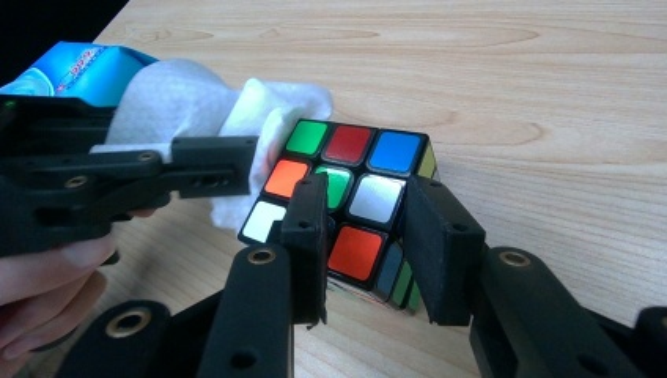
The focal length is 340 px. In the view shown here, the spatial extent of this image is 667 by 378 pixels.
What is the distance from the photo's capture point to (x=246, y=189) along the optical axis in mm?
123

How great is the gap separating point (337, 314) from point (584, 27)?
192 mm

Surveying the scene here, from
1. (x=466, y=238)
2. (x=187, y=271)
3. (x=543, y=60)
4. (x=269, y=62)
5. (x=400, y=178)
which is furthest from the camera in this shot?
(x=269, y=62)

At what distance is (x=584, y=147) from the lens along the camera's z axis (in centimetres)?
14.8

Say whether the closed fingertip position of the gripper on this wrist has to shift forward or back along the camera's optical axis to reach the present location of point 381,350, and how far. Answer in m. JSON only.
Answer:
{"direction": "forward", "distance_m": 0.028}

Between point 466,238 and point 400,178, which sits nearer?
point 466,238

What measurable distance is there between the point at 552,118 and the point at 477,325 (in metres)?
0.130

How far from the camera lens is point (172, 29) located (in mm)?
372

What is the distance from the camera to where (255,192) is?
0.123 meters

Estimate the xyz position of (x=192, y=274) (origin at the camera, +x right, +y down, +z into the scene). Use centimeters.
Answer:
(-8.1, 5.0, 19.7)

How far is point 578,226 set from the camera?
5.30 inches

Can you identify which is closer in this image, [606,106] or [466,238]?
[466,238]

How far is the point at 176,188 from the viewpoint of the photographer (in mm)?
122

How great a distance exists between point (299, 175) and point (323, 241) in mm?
40

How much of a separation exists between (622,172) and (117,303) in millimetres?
271

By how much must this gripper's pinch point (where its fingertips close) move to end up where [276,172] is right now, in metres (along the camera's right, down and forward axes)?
(-0.028, -0.012, 0.005)

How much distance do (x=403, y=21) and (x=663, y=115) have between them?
0.499 feet

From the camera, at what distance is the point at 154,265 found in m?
0.212

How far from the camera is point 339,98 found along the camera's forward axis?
220mm

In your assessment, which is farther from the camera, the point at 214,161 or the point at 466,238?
the point at 214,161

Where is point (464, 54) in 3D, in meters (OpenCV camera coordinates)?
(0.077, -0.078, 0.198)

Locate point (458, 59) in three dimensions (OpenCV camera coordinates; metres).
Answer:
(0.073, -0.075, 0.198)

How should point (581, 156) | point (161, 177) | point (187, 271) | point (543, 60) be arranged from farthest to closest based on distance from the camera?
point (187, 271) → point (543, 60) → point (581, 156) → point (161, 177)

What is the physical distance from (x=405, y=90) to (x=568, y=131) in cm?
8.6

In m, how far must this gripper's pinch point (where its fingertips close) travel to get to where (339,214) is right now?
0.017

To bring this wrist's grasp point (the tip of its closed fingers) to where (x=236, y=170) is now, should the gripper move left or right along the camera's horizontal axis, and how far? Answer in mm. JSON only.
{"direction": "left", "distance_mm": 43}

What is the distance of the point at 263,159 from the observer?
0.114 meters
